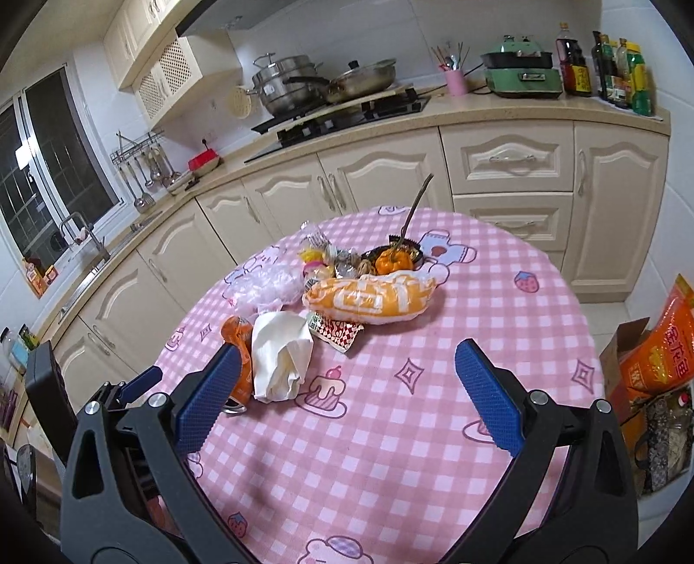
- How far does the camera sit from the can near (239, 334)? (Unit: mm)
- ~247 mm
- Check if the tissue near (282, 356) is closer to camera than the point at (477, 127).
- Yes
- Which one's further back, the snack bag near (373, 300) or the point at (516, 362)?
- The snack bag near (373, 300)
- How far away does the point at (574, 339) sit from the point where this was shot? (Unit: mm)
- ~167 mm
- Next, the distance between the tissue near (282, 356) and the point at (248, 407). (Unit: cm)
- ~7.8 cm
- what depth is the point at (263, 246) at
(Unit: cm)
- ~128.7 cm
